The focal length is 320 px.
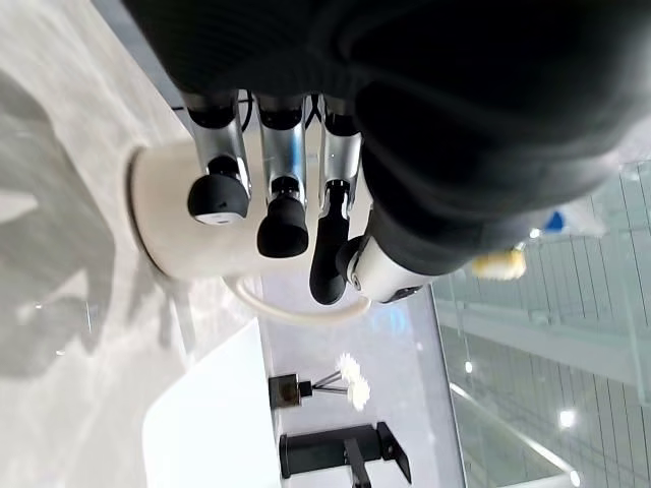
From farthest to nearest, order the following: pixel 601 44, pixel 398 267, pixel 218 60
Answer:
pixel 398 267, pixel 218 60, pixel 601 44

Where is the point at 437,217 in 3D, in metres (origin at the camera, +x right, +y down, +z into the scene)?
(0.021, -0.009, 0.062)

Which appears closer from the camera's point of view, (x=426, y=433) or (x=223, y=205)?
(x=223, y=205)

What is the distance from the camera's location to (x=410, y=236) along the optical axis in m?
0.067

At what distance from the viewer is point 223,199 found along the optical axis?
11.3 centimetres

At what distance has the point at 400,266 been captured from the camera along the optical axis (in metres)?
0.083

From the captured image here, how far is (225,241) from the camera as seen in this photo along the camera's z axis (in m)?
0.166

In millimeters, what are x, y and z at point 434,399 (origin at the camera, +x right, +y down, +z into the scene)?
(193, 256, 596)

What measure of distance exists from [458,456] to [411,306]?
29.2cm

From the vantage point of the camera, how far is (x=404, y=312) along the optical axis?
60.2cm

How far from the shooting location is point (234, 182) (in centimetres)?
11.7

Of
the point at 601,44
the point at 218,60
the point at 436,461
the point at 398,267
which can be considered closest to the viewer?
the point at 601,44

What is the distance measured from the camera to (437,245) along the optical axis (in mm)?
66

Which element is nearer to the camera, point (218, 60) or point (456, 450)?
point (218, 60)

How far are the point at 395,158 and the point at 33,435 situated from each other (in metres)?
0.118

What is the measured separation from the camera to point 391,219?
68mm

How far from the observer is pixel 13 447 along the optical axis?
0.079 meters

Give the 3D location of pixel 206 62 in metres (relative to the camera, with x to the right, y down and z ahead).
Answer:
(-0.025, -0.040, 0.063)

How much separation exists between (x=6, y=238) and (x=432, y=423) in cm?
65.6

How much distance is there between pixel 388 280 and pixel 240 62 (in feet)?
0.211

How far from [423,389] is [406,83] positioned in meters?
0.629

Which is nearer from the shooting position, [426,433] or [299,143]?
[299,143]
